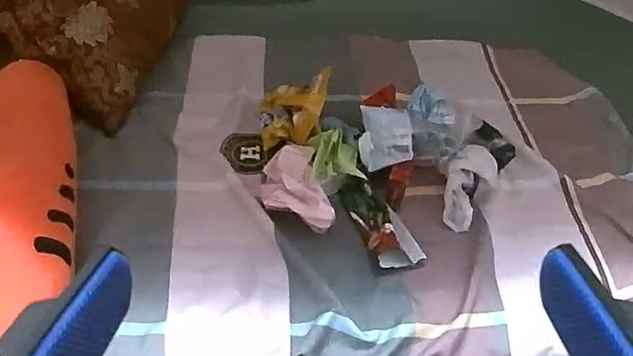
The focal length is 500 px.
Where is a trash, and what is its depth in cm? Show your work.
Location: (287, 183)
Edge pixels: (264, 167), (327, 195)
Size in the image = sqrt((327 - 264)^2 + (195 - 167)^2) = 69 px
Real size: about 8.5 cm
Depth = focal length * real size / size in the image = 500 * 8.5 / 69 = 61.6 cm
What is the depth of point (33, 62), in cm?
60.7
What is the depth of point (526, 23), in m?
1.10
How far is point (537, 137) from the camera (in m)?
0.75
